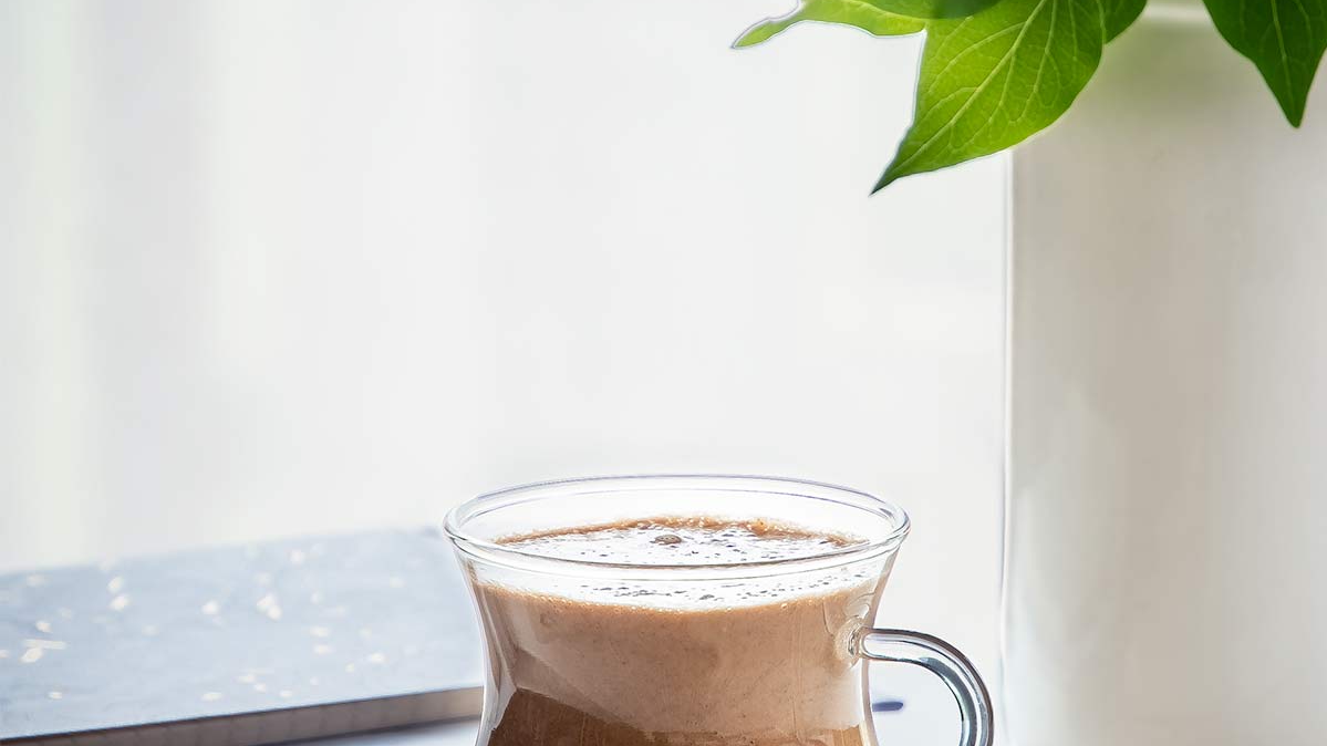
What's the overall length of the foam on coffee near (687, 558)?
It measures roughly 7 cm.
Need depth of the glass mug near (692, 712) from the camera.
Close to 61 cm.
